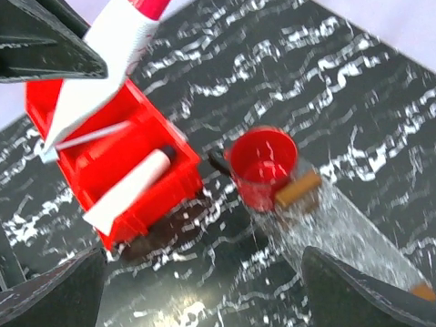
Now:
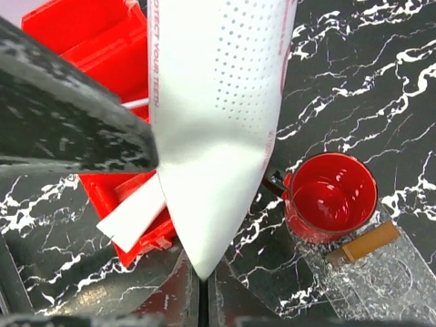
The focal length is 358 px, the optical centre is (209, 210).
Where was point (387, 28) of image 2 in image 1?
[308, 47]
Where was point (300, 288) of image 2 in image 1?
[258, 249]
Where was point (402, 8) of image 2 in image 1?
[318, 32]
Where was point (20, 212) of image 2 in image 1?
[26, 226]
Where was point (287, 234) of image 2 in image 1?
[243, 210]
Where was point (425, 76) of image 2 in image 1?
[344, 75]
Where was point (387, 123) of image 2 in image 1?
[317, 114]
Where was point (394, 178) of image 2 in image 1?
[328, 152]
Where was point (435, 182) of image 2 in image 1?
[362, 148]
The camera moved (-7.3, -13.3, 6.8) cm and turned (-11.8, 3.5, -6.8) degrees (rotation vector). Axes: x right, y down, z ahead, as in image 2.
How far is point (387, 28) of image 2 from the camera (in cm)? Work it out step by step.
Match in image 1: (308, 47)
Lens distortion: small
Corrected for the turn = (308, 47) rotated by (11.8, -3.5, 6.8) degrees = (320, -35)
Disparity in x = 320 - 387 = -67 px
Pixels from centre = 320 - 209 = 111 px
Depth = (focal length * move right - pixels from centre * move ahead) / disparity = (358 * (-7.3) - 111 * 6.8) / (-67) = (-2613.4 - 754.8) / (-67) = -3368.2 / (-67) = 50.3 cm
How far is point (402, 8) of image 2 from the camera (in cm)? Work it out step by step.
Match in image 1: (318, 32)
Lens distortion: small
Corrected for the turn = (318, 32) rotated by (11.8, -3.5, 6.8) degrees = (334, -51)
Disparity in x = 334 - 402 = -68 px
Pixels from centre = 334 - 209 = 125 px
Depth = (focal length * move right - pixels from centre * move ahead) / disparity = (358 * (-7.3) - 125 * 6.8) / (-68) = (-2613.4 - 850) / (-68) = -3463.4 / (-68) = 50.9 cm
